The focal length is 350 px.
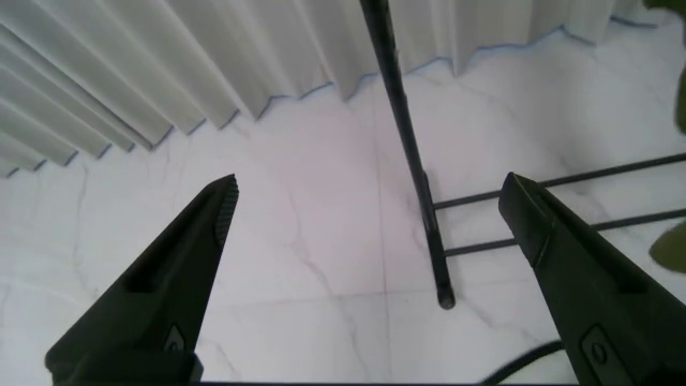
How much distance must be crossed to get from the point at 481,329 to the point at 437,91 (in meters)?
0.777

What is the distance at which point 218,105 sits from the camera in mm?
1379

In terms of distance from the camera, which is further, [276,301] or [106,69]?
[106,69]

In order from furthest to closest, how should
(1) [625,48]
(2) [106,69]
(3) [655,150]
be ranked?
(2) [106,69], (1) [625,48], (3) [655,150]

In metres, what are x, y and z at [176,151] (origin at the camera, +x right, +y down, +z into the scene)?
(-0.680, -0.181, 1.463)

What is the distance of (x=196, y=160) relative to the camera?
4.588 feet

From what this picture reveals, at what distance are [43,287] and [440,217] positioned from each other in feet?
4.866

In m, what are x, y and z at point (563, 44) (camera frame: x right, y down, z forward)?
(0.738, -0.492, 1.127)

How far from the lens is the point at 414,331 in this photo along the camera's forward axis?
2.803ft

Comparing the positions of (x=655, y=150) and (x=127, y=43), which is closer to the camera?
(x=655, y=150)

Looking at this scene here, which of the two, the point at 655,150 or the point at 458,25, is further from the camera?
the point at 458,25

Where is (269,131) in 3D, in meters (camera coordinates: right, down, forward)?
(-0.266, -0.246, 1.355)

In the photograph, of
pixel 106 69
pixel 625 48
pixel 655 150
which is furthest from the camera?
pixel 106 69

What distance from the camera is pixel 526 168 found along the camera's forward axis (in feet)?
3.131

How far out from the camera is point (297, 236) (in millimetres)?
1085

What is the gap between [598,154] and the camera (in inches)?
36.09

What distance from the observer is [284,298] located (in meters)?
1.005

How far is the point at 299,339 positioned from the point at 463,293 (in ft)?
1.461

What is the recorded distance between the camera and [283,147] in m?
1.288

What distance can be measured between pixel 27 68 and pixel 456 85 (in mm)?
1477

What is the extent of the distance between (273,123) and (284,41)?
0.317m

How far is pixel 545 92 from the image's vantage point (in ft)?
3.492

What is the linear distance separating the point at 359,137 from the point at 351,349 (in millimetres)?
671
